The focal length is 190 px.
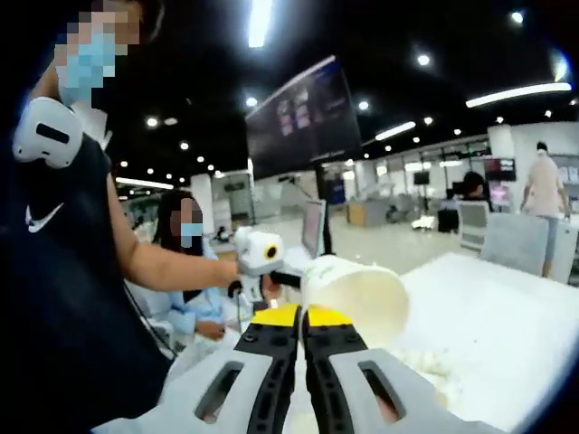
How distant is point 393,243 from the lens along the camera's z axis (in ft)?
12.459

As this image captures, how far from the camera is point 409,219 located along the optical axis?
16.907ft

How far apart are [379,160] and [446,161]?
88.69 inches

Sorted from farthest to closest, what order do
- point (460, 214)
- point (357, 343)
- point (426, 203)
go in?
point (426, 203) > point (460, 214) > point (357, 343)

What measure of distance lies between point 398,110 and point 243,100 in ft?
10.038

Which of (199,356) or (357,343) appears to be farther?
(199,356)

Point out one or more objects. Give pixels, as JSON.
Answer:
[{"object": "paper cup", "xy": [357, 294]}]

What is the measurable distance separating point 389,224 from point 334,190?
220.3 cm

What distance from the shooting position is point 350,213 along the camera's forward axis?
5713 mm

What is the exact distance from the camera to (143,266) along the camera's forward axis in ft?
0.973

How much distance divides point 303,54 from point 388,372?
8.577 ft

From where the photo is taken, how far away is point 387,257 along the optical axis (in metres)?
3.196

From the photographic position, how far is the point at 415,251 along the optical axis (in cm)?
316.2

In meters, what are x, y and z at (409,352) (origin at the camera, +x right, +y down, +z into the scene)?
(0.253, 0.305, 0.308)

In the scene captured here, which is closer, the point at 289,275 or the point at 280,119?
the point at 289,275

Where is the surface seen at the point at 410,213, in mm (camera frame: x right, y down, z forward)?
(3400, -182, 5192)

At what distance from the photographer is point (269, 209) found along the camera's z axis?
6562mm

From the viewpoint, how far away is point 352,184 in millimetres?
6040
